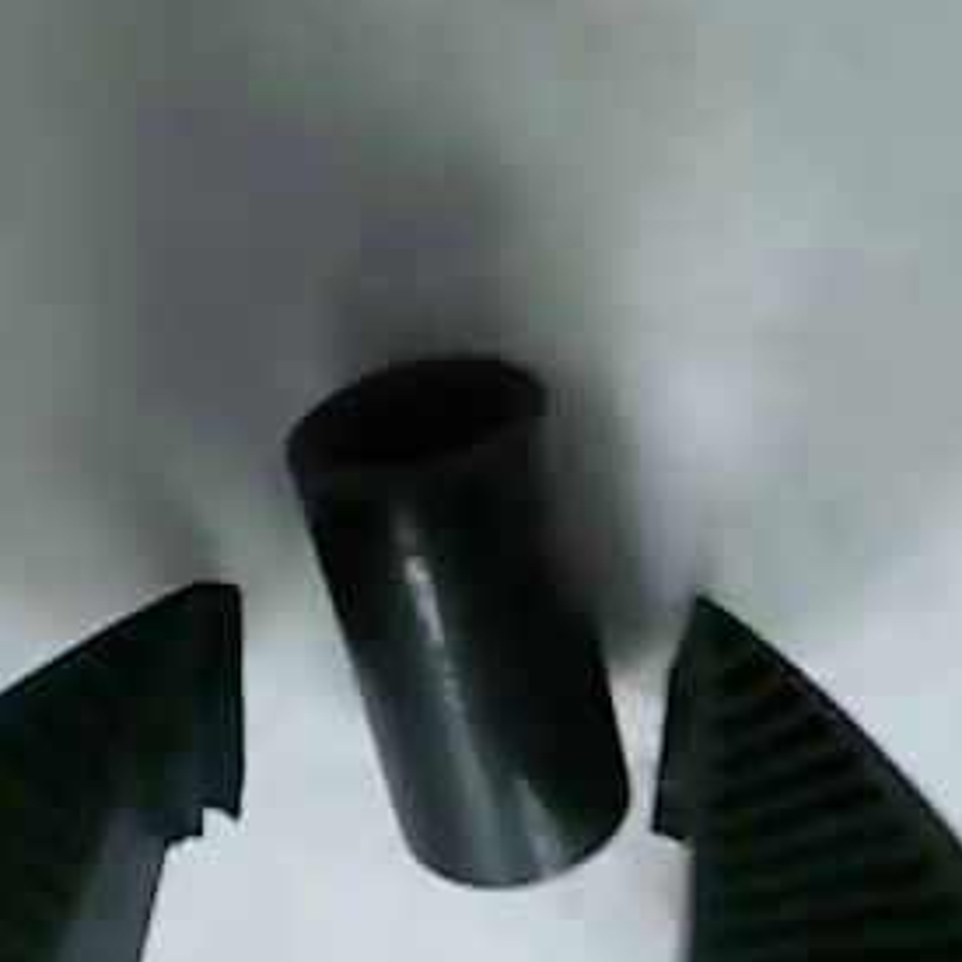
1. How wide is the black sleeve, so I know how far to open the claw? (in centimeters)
1.7 cm.
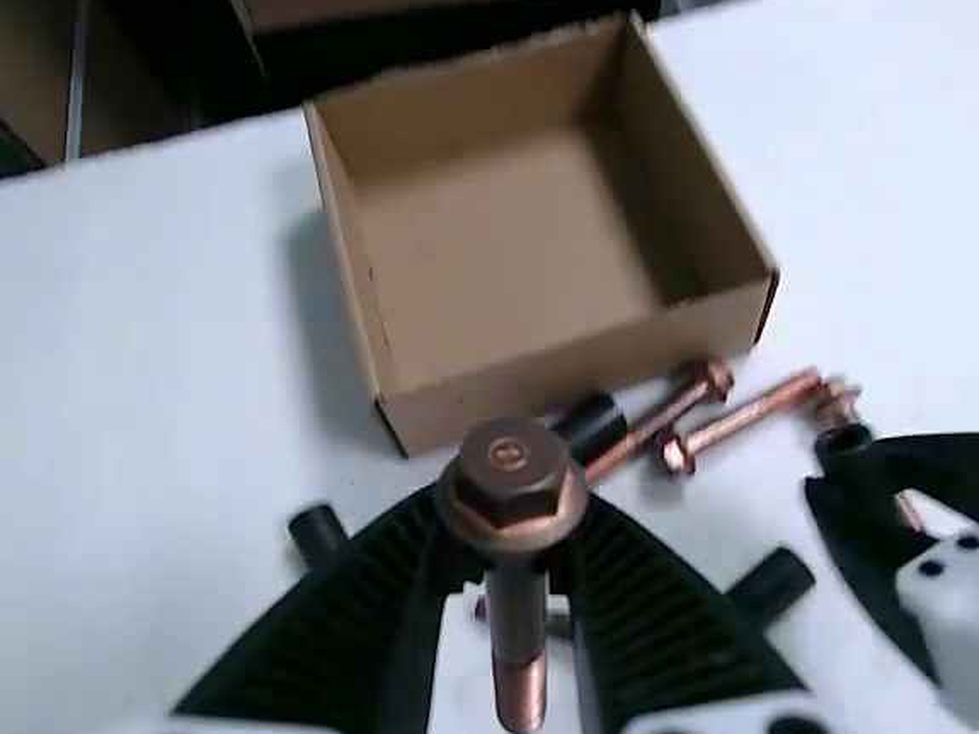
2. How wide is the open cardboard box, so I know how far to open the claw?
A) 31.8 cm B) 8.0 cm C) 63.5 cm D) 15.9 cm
D
